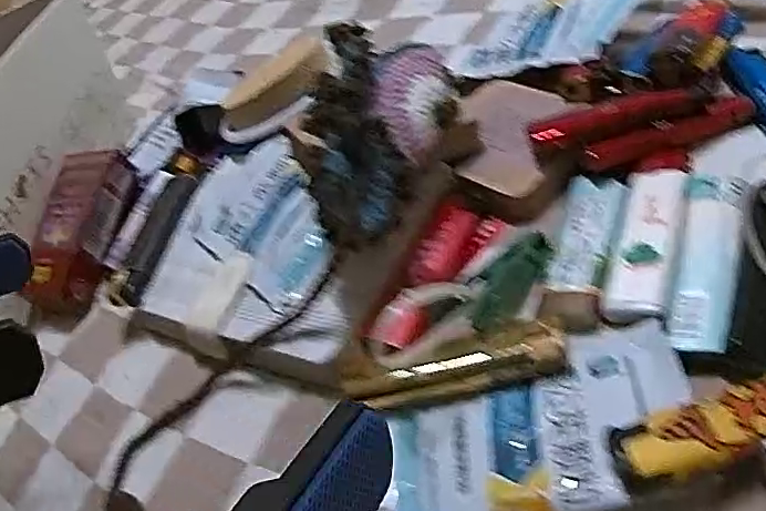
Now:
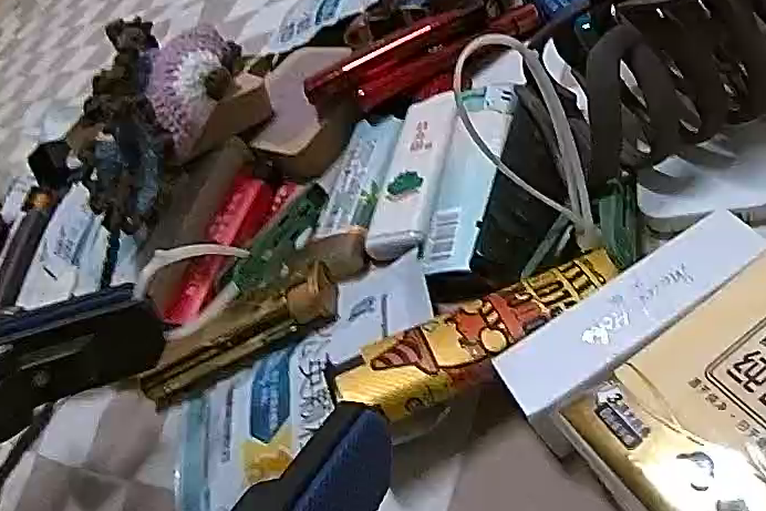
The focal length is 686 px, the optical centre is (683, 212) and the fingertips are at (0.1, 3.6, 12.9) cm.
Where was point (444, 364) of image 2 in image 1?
[725, 442]
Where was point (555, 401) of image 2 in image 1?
out of view
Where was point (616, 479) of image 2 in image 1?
out of view
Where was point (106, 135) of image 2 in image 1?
[331, 145]
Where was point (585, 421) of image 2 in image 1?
out of view
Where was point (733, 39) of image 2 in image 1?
out of view
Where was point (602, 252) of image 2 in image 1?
out of view
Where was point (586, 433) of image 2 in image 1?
out of view
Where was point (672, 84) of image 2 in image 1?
out of view
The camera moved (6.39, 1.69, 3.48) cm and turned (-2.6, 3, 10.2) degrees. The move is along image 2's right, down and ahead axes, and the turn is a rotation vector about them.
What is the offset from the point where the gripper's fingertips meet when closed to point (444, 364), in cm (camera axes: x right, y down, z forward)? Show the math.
In image 1: (725, 442)
Lens distortion: noticeable, but triangulation still works here
Corrected for the turn = (725, 442) rotated by (2.6, -3, -10.2) degrees = (726, 400)
Disparity in x = 726 − 444 = 282 px
Pixels from centre = 726 − 683 = 43 px
Depth = (focal length × move right − pixels from centre × move ahead) ÷ disparity = (686 × 6.39 − 43 × 3.48) ÷ 282 = (4383.54 − 149.64) ÷ 282 = 4233.9 ÷ 282 = 15.0 cm
Right of the camera ≈ -5.5 cm
Down from the camera ≈ 3.5 cm
From the fingertips = (right, down, depth) − fingertips = (-5.5, 3.5, 15.0) − (0.1, 3.6, 12.9) = (-5.6, -0.1, 2.1) cm
Is that point where the fingertips would close? no
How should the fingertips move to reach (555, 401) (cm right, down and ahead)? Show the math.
In image 1: out of view, so can't triangulate
Depth by eye ≈ 13.3 cm
Right of the camera ≈ -2.6 cm
Down from the camera ≈ 3.8 cm
From the fingertips = (right, down, depth) − fingertips = (-2.6, 3.8, 13.3) − (0.1, 3.6, 12.9) = (-2.7, 0.2, 0.4) cm
Is that point where the fingertips would close? maybe
